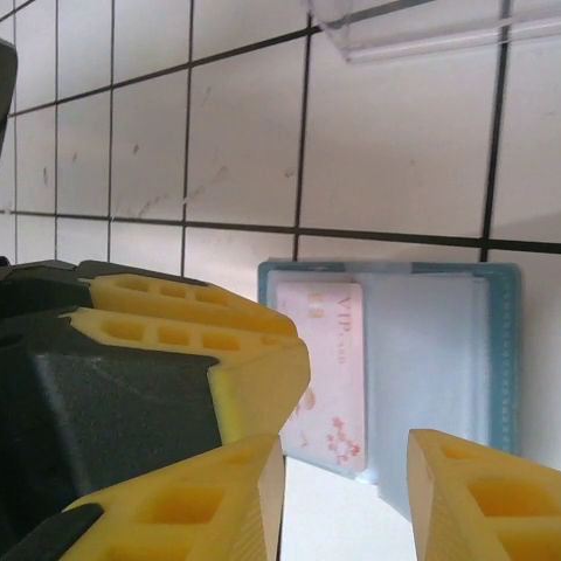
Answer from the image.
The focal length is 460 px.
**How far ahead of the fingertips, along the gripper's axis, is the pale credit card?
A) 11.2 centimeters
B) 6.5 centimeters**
A

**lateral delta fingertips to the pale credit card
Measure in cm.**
Left 0.5 centimeters.

